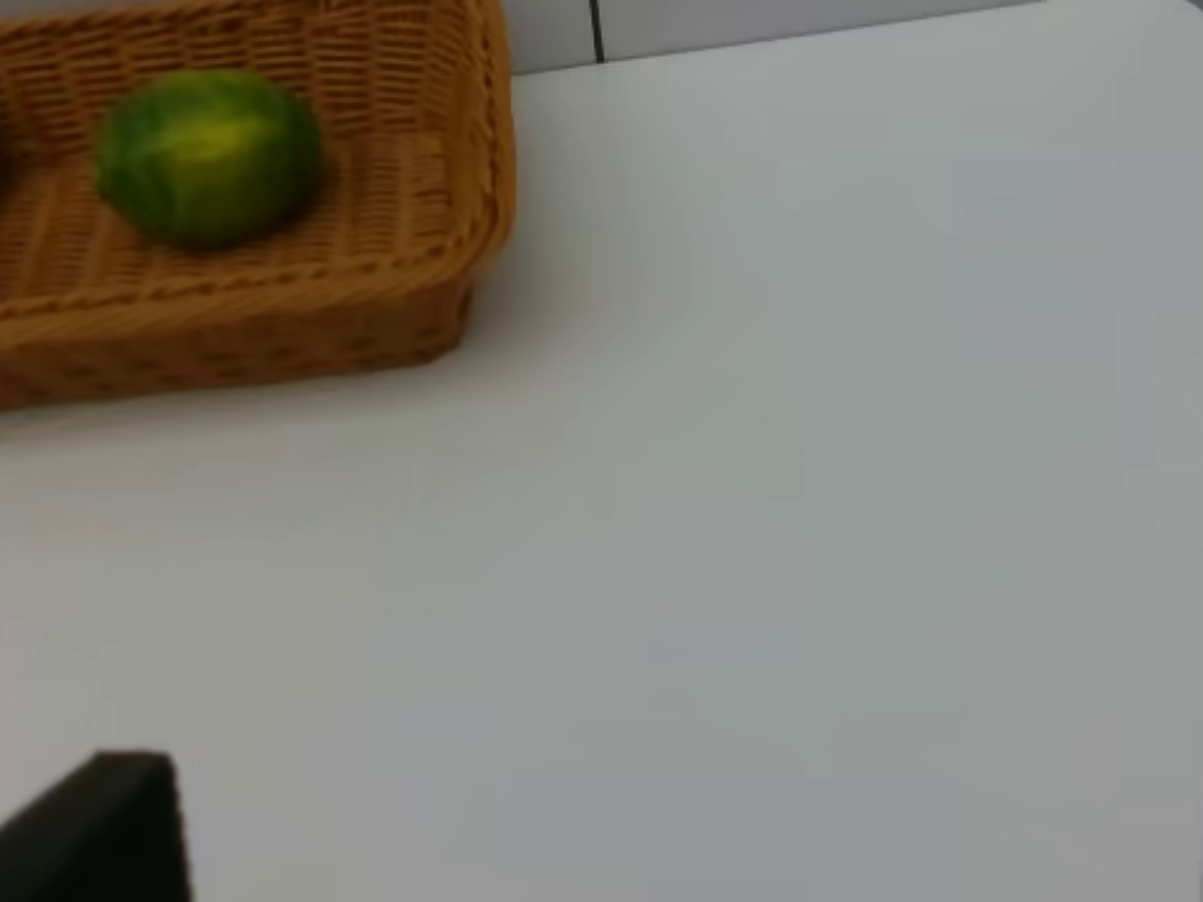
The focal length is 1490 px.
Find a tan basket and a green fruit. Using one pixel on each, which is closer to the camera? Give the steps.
Tan basket: at (74, 306), depth ≈ 49.6 cm
Green fruit: at (211, 152), depth ≈ 54.6 cm
Comparison: 49.6 < 54.6
Answer: tan basket
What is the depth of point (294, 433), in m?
0.521
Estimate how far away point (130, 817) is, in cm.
10.8
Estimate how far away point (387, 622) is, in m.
0.463
